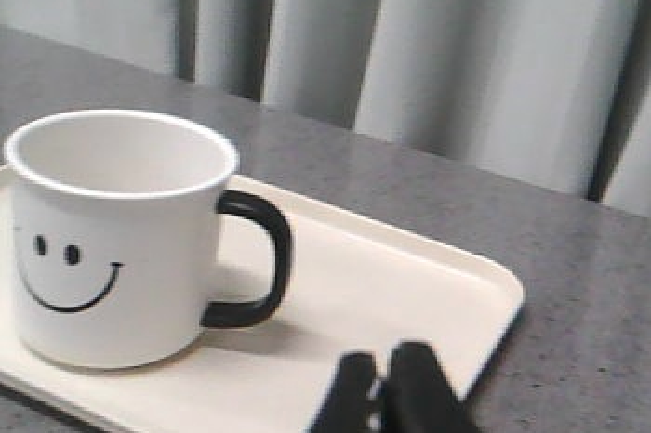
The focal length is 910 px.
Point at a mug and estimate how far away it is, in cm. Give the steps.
Pixel: (119, 196)
Edges: (13, 244), (288, 226)
Span in pixels = sqrt((288 - 13)^2 + (244 - 226)^2) = 276 px
Real span ≈ 11.1 cm
Depth = focal length * real span / span in pixels = 910 * 11.1 / 276 = 36.6 cm
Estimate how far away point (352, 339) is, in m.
0.440
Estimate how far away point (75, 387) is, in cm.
37.9
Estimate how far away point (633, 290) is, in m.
0.534
